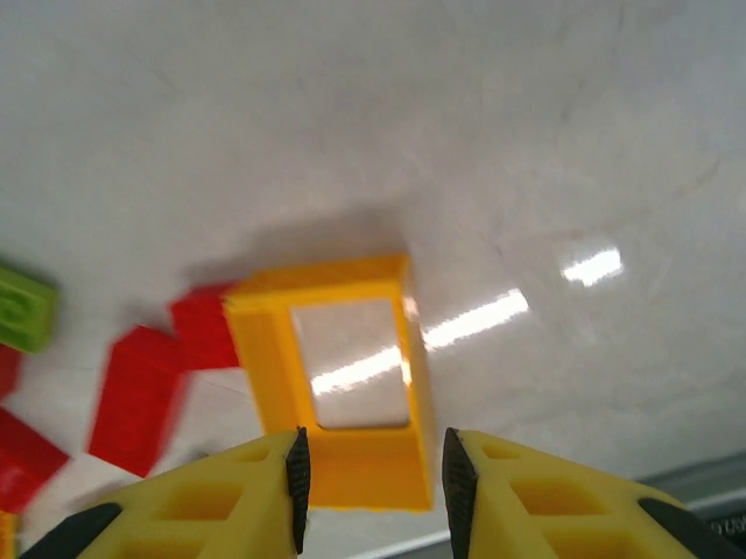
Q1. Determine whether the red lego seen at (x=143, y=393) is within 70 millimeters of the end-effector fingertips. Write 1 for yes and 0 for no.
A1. 0

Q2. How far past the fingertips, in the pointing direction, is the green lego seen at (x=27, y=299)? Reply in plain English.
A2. Looking down the gripper's axis, the fingertips are behind the green lego seen at (x=27, y=299) by 106 millimeters.

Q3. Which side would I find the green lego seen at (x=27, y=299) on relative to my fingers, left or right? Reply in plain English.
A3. The lateral correction needed for the green lego seen at (x=27, y=299) is to the left.

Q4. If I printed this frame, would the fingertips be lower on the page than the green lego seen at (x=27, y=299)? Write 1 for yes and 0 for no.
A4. 1.

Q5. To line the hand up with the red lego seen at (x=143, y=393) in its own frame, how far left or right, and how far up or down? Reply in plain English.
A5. The in-plane displacement from the gripper axis to the red lego seen at (x=143, y=393) amounts to 97 millimeters left and 56 millimeters down.

